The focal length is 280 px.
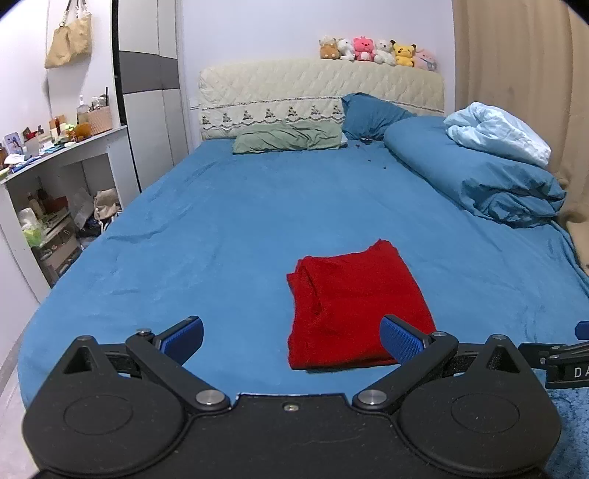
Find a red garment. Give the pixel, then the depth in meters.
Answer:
[350, 306], 0.427 meters

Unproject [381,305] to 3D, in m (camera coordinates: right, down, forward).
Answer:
(0.146, 0.077, 0.419)

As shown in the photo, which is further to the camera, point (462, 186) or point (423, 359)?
point (462, 186)

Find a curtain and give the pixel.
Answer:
(534, 74)

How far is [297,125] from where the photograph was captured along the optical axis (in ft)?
4.88

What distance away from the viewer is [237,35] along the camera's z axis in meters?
1.50

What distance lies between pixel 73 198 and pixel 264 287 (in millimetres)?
1230

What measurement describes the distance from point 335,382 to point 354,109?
1.68 metres

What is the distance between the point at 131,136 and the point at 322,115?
3.940 ft

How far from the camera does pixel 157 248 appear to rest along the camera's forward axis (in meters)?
0.65

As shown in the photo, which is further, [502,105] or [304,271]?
[502,105]

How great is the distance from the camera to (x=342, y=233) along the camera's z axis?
67.4 cm

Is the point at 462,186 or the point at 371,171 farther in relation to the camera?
the point at 371,171

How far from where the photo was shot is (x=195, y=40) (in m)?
1.53

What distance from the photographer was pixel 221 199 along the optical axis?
2.934ft

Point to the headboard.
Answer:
(295, 85)

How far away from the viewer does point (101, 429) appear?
41mm

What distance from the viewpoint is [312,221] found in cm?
73.1

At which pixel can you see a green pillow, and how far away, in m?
(291, 137), 1.416 m

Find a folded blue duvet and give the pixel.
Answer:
[479,173]

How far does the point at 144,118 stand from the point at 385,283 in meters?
1.59

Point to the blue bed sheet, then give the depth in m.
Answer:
(239,221), 0.747 m

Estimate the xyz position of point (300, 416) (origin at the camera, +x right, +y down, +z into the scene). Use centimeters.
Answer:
(0.2, 3.7, 5.6)
